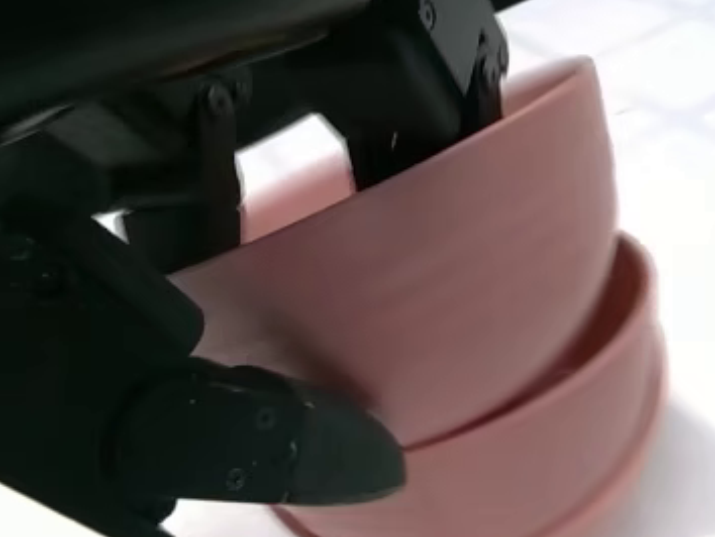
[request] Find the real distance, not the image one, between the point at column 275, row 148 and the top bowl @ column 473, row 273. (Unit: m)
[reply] about 0.375 m
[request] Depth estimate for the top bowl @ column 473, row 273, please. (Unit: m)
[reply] about 0.137 m
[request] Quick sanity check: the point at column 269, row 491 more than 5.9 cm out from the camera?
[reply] yes
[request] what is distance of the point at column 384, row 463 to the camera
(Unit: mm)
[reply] about 131 mm
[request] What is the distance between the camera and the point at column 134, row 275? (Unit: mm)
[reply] about 98 mm
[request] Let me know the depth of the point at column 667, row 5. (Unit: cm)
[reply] about 50.1 cm
